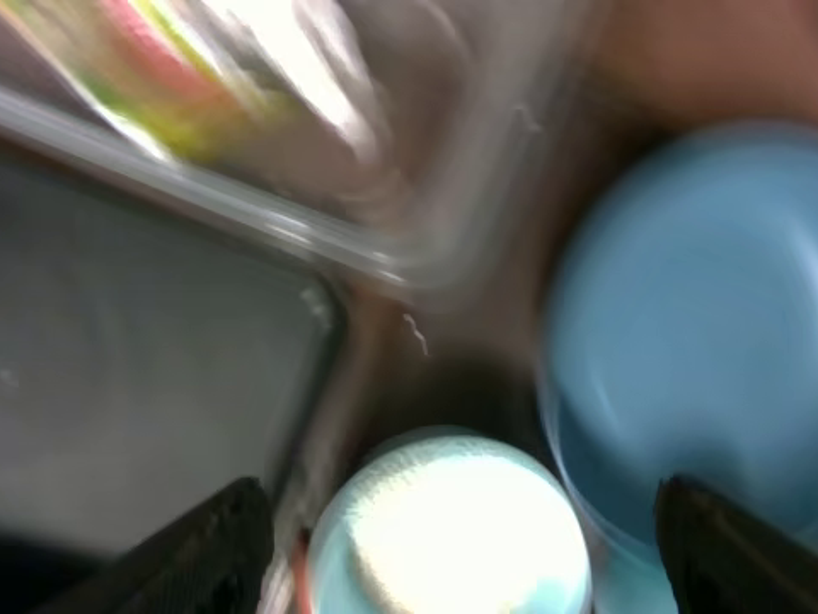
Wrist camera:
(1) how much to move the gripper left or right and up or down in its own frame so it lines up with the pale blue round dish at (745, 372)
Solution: Right 0.157 meters; down 0.092 meters
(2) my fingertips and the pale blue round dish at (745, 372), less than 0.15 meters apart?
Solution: No
